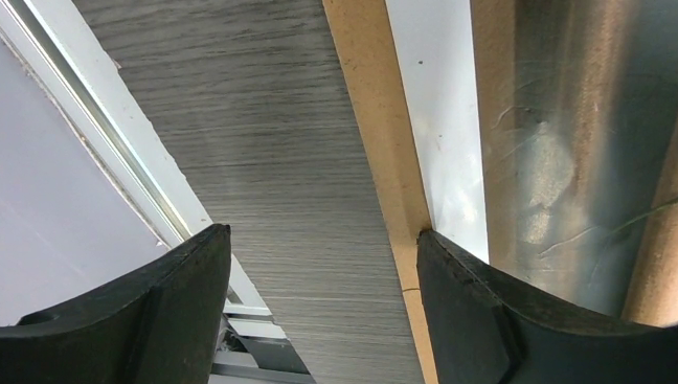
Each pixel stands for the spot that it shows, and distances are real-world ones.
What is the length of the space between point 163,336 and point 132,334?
15 millimetres

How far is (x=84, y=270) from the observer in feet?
0.75

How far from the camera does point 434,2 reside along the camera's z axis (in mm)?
93

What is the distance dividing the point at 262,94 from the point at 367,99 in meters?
0.03

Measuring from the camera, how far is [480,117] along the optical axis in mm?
113

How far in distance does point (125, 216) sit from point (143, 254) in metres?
0.03

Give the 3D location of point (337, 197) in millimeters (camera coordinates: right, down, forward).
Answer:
(-1, 2, 146)

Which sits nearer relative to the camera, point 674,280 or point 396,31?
point 396,31

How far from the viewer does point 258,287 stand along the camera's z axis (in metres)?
0.20

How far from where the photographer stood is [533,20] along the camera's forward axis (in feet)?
0.30

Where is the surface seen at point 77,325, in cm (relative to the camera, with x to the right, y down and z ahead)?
(-3.8, 1.9, 6.4)

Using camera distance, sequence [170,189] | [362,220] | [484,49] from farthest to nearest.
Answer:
1. [170,189]
2. [362,220]
3. [484,49]

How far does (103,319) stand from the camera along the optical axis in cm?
7.0

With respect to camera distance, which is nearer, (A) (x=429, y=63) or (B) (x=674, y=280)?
(A) (x=429, y=63)

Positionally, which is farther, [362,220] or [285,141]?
[362,220]

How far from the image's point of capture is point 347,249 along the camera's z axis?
0.17 m

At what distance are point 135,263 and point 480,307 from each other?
23.0 centimetres

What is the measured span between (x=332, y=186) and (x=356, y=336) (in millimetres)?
106

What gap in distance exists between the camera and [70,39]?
13.9cm

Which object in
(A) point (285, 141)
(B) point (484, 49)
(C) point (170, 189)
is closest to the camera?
(B) point (484, 49)

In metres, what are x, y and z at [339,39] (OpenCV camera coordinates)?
(0.000, -0.035, 0.103)

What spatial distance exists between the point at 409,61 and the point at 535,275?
9.2 cm

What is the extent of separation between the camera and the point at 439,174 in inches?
5.11
